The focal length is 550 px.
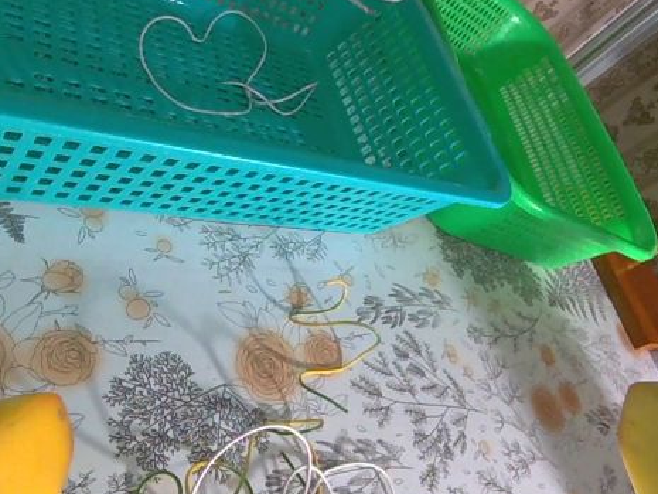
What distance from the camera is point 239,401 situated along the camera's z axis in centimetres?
29.3

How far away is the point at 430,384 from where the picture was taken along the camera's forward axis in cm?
38.5

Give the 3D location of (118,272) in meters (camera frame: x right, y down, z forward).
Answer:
(-0.109, 0.013, 0.287)

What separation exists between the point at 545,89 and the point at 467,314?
35.7 cm

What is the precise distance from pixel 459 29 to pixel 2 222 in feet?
1.916

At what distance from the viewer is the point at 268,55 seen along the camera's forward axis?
0.457m

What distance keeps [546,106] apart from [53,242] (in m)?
0.576

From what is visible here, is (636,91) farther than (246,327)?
Yes

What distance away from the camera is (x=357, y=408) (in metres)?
0.337

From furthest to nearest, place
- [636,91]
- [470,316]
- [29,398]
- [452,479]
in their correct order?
[636,91] → [470,316] → [452,479] → [29,398]

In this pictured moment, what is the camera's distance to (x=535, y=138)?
0.650 m

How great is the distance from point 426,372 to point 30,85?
0.307 metres

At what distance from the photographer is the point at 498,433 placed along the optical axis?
15.77 inches

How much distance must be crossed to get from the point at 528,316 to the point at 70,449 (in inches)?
18.30

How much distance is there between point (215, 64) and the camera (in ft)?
1.347

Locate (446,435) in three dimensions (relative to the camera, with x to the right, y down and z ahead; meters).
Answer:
(0.077, 0.123, 0.369)

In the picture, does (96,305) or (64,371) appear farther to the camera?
(96,305)

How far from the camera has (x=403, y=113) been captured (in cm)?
43.2

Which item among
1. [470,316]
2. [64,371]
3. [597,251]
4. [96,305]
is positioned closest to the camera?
[64,371]

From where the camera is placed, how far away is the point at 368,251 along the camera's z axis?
1.362 ft

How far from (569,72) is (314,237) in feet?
1.462

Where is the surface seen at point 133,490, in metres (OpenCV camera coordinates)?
(-0.084, 0.105, 0.243)

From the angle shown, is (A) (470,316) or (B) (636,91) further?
(B) (636,91)
